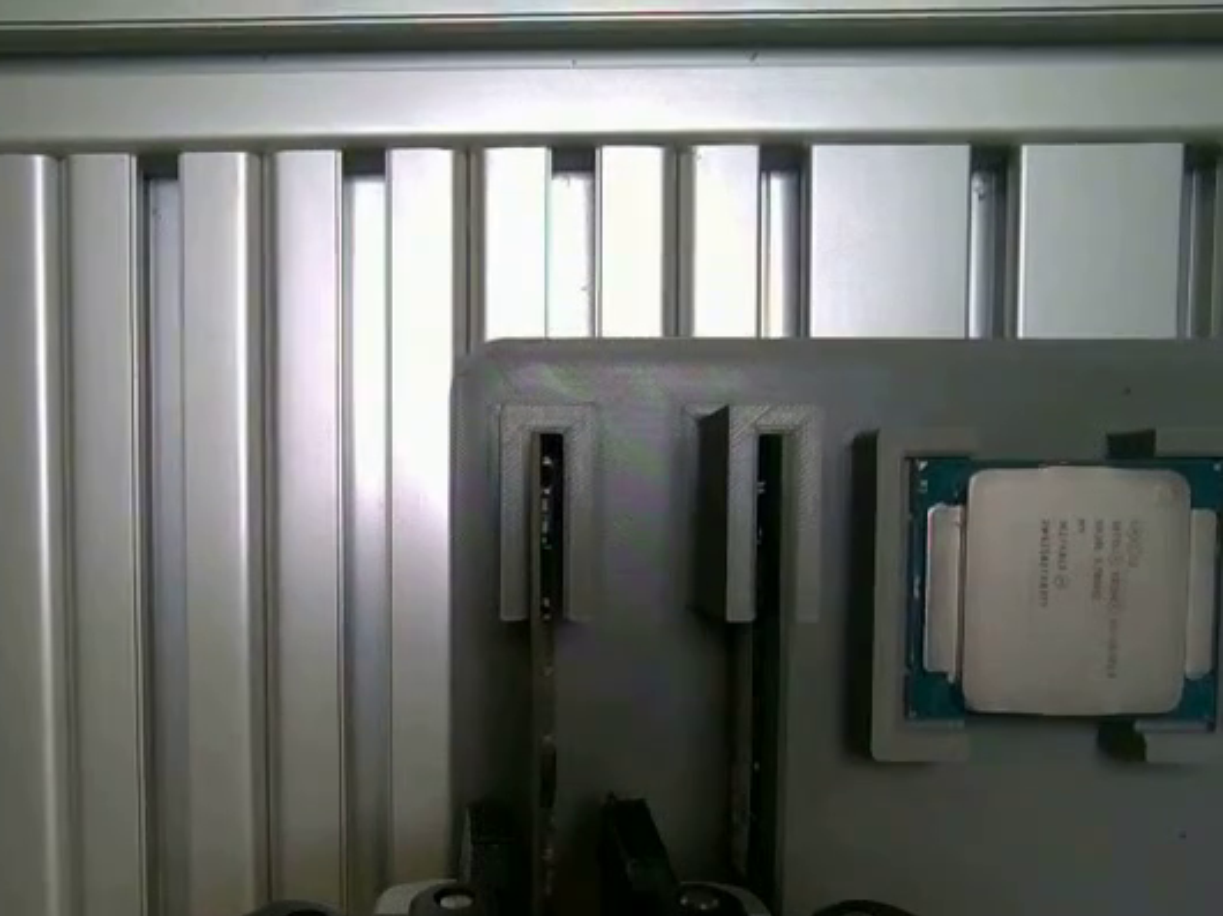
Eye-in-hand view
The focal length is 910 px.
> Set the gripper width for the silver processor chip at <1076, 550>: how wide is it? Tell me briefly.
The silver processor chip at <1076, 550>: about 3.8 cm.
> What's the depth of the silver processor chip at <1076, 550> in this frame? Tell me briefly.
Roughly 15.2 cm from the viewpoint.
